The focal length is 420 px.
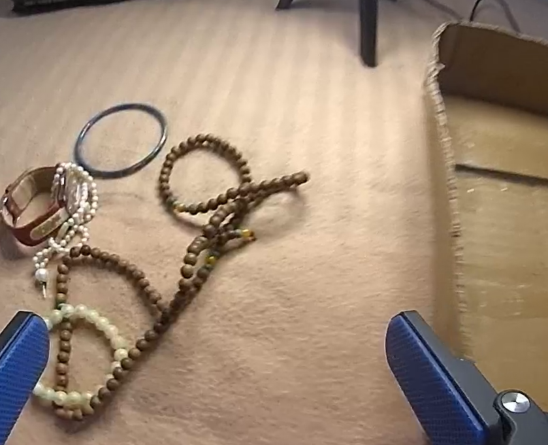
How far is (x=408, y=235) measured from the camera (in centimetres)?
23.9

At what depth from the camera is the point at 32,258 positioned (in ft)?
0.757

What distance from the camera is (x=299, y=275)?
22.6 centimetres

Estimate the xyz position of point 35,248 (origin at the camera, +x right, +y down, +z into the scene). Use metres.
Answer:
(-0.150, 0.018, 0.235)

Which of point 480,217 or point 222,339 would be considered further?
point 480,217

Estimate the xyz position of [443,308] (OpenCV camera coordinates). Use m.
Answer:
(0.080, 0.041, 0.183)

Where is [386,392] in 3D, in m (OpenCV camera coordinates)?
(0.058, 0.084, 0.192)

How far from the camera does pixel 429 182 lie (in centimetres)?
26.0

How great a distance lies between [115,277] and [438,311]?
0.176m

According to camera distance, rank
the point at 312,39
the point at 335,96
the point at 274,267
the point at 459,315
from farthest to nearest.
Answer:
the point at 312,39
the point at 335,96
the point at 274,267
the point at 459,315

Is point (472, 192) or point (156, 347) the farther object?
point (472, 192)

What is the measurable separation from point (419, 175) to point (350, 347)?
12.3 centimetres

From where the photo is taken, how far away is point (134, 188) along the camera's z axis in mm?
261

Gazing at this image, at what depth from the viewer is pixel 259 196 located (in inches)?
9.99

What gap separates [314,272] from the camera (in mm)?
227

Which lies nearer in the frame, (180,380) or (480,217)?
(180,380)

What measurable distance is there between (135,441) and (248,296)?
0.317 ft

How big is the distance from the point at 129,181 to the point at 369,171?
15.7 centimetres

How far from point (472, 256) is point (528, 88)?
0.525ft

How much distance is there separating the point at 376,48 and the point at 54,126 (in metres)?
0.279

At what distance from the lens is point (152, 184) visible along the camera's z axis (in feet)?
0.860

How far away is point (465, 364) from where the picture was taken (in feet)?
0.286

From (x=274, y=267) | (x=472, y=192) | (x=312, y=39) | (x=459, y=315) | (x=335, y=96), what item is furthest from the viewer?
(x=312, y=39)
